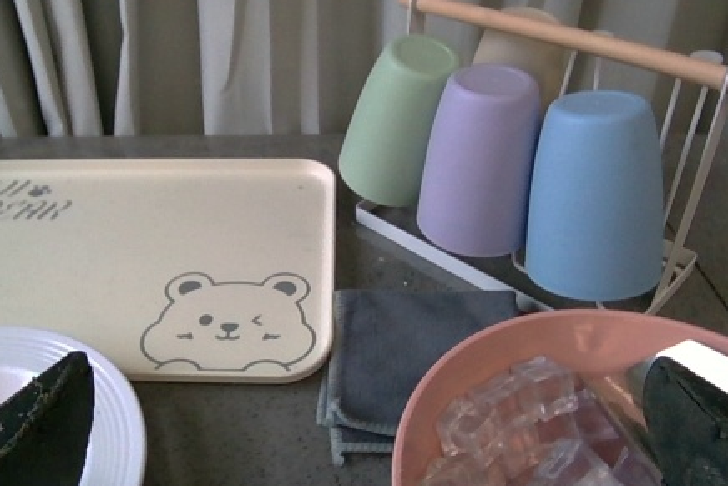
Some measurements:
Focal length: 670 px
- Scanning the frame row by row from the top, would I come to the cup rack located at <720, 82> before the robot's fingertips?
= yes
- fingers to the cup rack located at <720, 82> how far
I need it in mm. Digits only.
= 352
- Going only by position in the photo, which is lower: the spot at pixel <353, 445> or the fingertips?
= the spot at pixel <353, 445>
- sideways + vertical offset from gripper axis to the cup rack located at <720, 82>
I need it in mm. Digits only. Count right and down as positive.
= [+213, +43]
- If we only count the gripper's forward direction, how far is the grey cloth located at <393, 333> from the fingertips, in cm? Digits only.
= 25.7
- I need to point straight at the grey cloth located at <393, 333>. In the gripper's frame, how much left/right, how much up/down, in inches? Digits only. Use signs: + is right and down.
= [+1.6, +8.0]
